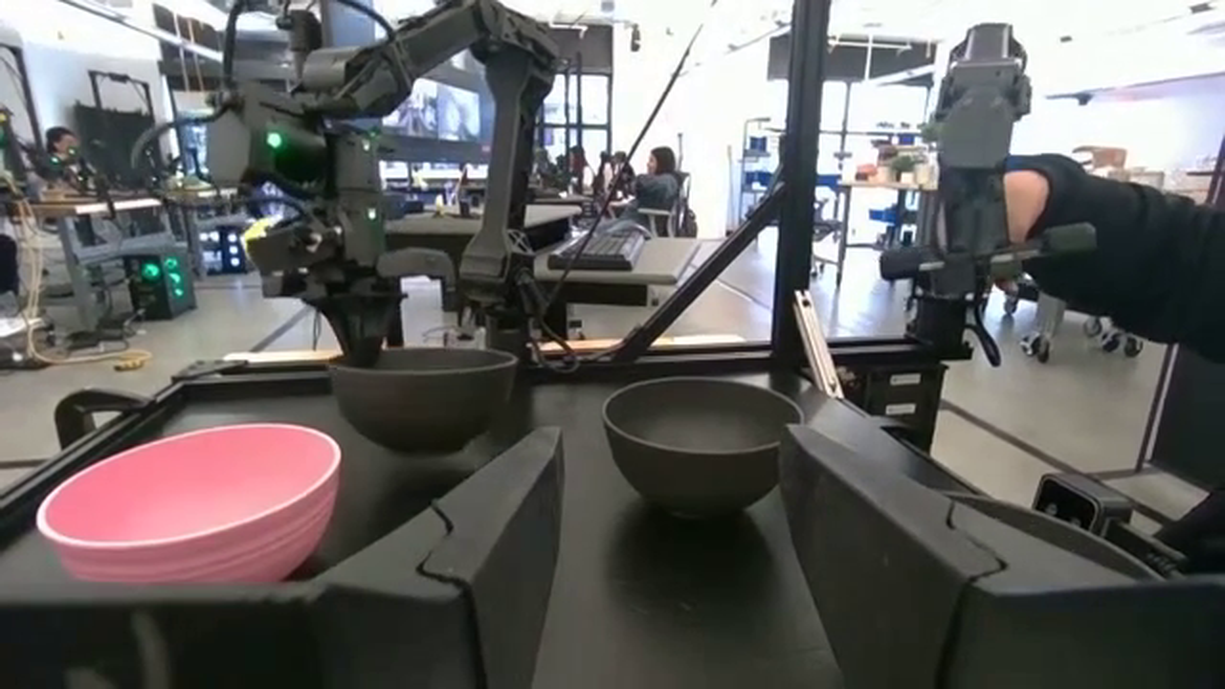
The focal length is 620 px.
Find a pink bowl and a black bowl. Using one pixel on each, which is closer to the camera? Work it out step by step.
Pink bowl: at (201, 508), depth: about 41.8 cm
Black bowl: at (418, 402), depth: about 49.0 cm
Comparison: 41.8 < 49.0
Closer to the camera: pink bowl
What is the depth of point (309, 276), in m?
0.510
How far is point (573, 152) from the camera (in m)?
4.631
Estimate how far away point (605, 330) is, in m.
1.193
